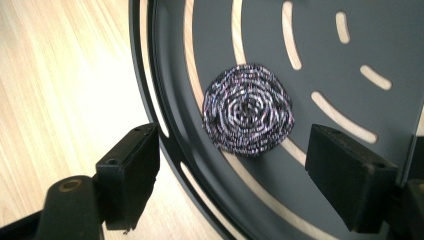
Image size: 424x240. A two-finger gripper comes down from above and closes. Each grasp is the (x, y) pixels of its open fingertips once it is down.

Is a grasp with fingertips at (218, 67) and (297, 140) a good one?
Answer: Yes

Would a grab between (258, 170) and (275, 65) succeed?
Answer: Yes

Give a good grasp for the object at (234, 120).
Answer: [[193, 101], [302, 127]]

